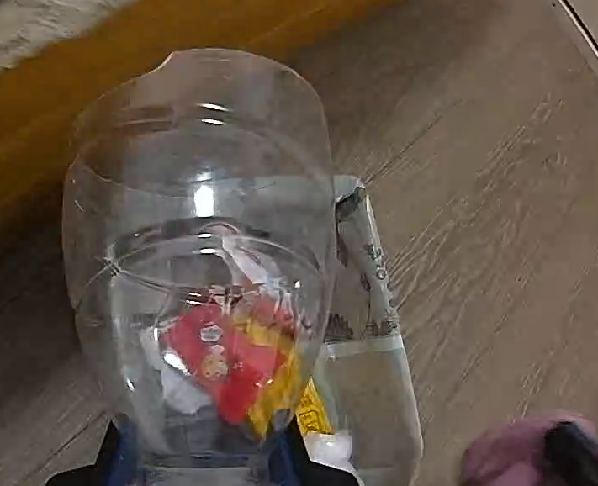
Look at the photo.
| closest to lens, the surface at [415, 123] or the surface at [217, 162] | The surface at [217, 162]. |
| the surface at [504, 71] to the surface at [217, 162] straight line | 94.2 cm. |
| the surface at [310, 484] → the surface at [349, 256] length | 32.9 cm. |
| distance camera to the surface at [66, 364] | 44.1 cm. |
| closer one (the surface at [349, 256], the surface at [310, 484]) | The surface at [310, 484]. |
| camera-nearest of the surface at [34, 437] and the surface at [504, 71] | The surface at [34, 437]. |
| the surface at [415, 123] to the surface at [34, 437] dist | 63.1 cm. |
